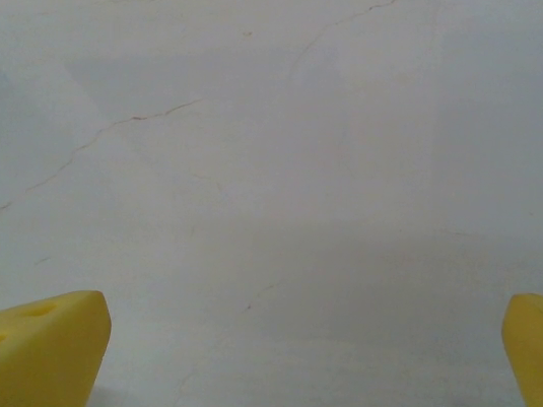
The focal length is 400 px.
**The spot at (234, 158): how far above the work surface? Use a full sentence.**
Measured up from the work surface, the spot at (234, 158) is at 0.0in.

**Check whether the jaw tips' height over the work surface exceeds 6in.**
no

